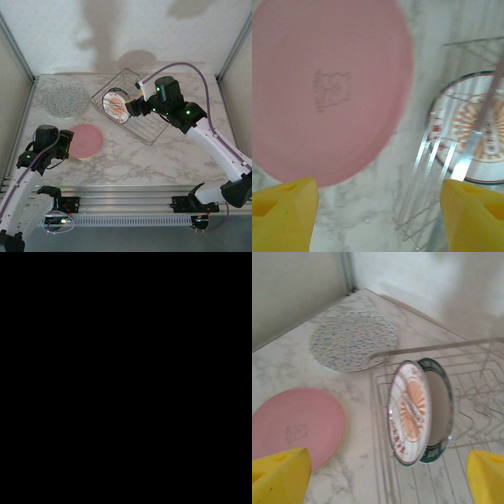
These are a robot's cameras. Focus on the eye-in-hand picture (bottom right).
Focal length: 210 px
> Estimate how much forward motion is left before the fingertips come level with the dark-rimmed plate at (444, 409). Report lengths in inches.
7.0 in.
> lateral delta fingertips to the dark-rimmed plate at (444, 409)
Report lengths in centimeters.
7.8 cm to the right.
